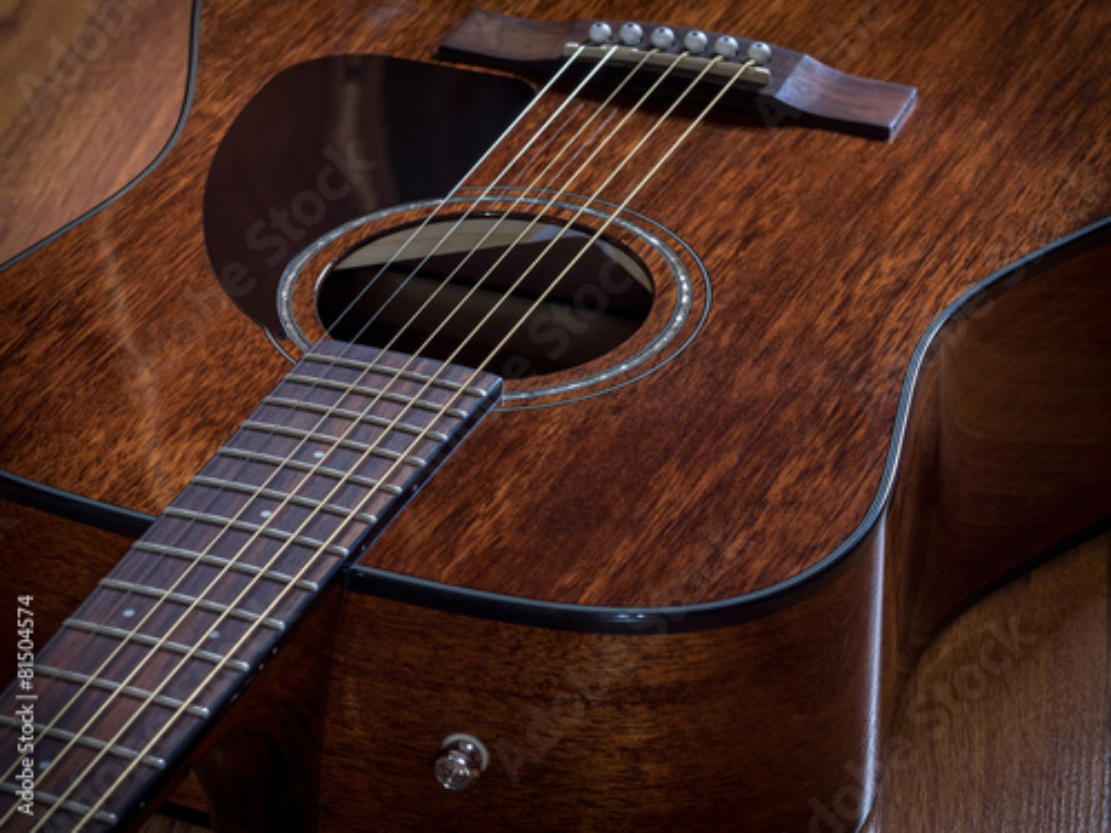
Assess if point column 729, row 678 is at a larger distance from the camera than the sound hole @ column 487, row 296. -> Nope.
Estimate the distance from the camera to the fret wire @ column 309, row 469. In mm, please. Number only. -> 617
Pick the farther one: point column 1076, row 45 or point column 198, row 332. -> point column 1076, row 45
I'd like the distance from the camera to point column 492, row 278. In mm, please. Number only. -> 751
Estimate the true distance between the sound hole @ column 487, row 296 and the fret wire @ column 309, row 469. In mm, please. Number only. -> 148
